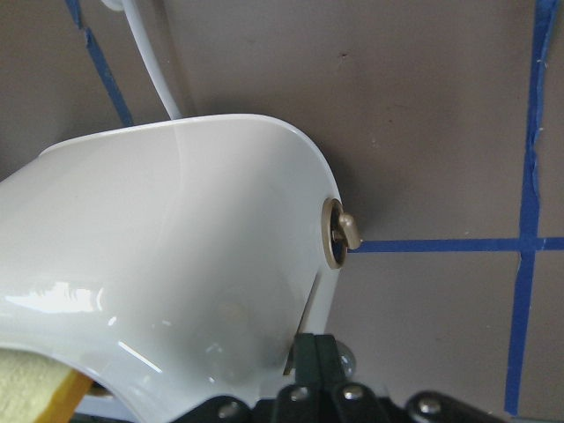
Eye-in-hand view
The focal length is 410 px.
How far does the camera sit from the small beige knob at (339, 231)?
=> I'd estimate 221 millimeters.
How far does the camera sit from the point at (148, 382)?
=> I'd estimate 132 millimeters.
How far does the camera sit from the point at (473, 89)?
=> I'd estimate 205 millimeters.
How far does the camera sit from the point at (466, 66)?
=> I'd estimate 200 millimeters.
